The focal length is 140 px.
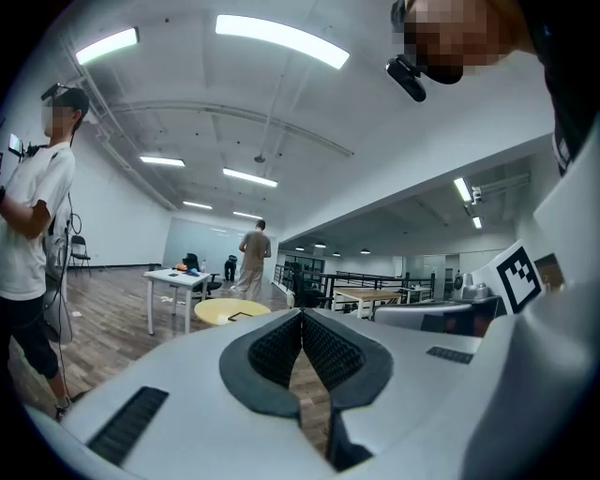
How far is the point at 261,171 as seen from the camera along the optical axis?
3.96 m

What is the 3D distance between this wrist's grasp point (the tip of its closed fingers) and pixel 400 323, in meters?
0.10

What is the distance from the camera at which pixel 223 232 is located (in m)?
5.82

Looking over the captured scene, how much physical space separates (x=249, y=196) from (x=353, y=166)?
15.508 ft

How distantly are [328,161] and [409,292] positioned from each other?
165.20 inches

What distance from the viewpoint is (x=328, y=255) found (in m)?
7.19

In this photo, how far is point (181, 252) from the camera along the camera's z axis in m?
4.96

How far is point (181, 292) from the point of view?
281.3 cm

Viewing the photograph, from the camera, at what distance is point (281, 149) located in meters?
3.00

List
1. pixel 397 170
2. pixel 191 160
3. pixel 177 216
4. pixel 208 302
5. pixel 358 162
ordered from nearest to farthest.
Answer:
pixel 208 302 → pixel 397 170 → pixel 358 162 → pixel 191 160 → pixel 177 216

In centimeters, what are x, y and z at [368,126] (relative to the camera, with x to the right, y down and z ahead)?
(115.8, -197.5, 191.7)

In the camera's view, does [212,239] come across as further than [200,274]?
Yes

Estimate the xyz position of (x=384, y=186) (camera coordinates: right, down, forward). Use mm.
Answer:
(1195, -783, 1797)

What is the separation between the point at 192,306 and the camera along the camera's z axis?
89.91 inches

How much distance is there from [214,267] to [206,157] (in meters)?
4.23

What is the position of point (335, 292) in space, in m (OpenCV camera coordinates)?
(0.680, 1.068, 2.739)

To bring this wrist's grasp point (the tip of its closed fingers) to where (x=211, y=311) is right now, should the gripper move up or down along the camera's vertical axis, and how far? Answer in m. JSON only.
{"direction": "down", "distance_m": 0.469}

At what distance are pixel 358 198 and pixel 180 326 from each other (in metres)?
3.47

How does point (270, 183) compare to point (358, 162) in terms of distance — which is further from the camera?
point (270, 183)

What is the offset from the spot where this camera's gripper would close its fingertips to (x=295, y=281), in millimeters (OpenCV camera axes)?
(-98, 588, 2036)

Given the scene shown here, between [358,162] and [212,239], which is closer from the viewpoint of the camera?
[358,162]

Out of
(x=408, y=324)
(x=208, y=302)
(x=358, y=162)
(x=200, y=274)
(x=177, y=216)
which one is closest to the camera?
(x=408, y=324)

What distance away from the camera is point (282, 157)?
130.27 inches

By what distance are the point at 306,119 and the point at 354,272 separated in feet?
21.55

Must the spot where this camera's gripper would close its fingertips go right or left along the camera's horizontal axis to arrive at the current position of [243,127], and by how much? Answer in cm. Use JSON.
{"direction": "left", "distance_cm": 122.9}

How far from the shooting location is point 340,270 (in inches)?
271.60

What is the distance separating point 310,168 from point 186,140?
340.2 cm
